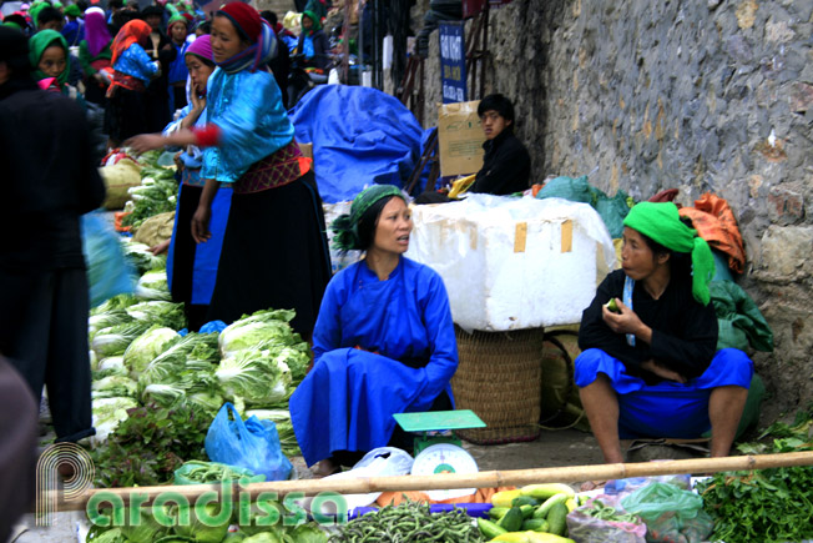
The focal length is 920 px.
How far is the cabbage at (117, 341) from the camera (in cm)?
519.5
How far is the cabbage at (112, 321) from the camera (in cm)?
552.3
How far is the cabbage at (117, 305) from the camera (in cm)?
596.9
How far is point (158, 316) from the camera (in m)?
5.766
